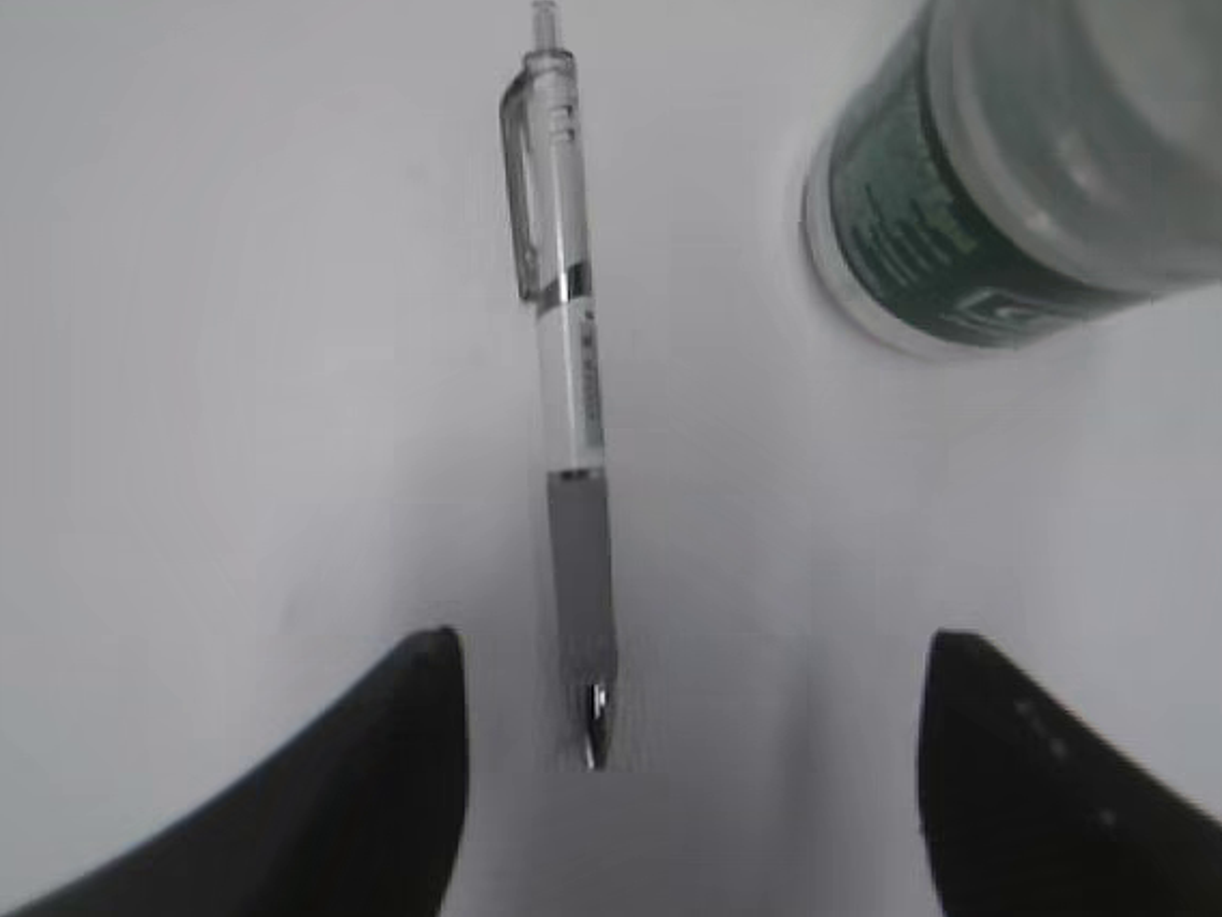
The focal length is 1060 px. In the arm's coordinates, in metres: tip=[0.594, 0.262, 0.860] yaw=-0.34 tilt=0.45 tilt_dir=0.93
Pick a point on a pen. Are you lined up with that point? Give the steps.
Pen: pixel (573, 377)
Going straight down, the gripper lands at: (625, 633)
Gap right in the picture ≈ -0.011 m
Gap up in the picture ≈ 0.048 m
Picture right, in the arm's axes = (cos(yaw), sin(yaw)) = (cos(-0.34), sin(-0.34)) = (0.943, -0.333)
Picture up, in the arm's axes = (-sin(yaw), cos(yaw)) = (0.333, 0.943)
Move = gap right * picture right + gap up * picture up = -0.011 * (0.943, -0.333) + 0.048 * (0.333, 0.943) = (0.006, 0.049) m
New position = tip + move = (0.594, 0.262) + (0.006, 0.049) = (0.600, 0.311) m
Length of the move = sqrt(0.006^2 + 0.049^2) = 0.049 m
Lined up (within 0.02 m)? 0.049 >= 0.02, so no
